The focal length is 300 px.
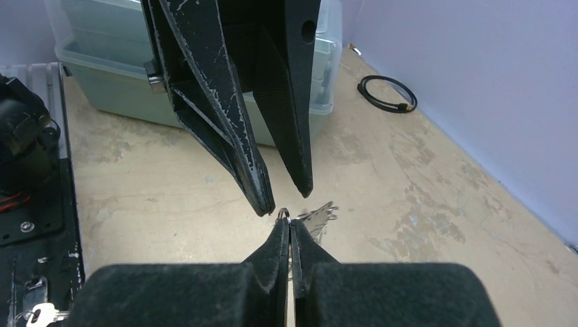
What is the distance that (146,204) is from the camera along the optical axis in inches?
16.78

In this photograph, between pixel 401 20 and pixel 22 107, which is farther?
pixel 401 20

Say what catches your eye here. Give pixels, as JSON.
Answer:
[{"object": "keyring", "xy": [283, 215]}]

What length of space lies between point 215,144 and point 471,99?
652 mm

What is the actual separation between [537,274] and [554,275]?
3.2 cm

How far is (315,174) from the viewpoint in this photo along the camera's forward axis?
52.1 centimetres

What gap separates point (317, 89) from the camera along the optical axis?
0.457 meters

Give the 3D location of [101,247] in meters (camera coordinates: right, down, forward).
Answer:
(-0.247, 0.102, 0.375)

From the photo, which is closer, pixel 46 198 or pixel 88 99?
pixel 46 198

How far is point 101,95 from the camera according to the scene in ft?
1.606

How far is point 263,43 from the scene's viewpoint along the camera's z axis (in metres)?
0.149

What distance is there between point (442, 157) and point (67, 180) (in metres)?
0.666

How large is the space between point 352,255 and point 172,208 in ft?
0.887

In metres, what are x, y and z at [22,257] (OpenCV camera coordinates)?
(-0.322, 0.106, 0.347)

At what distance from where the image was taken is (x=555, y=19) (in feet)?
1.594

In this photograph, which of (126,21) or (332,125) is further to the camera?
(332,125)

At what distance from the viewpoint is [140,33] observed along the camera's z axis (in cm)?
41.1

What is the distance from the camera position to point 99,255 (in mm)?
368
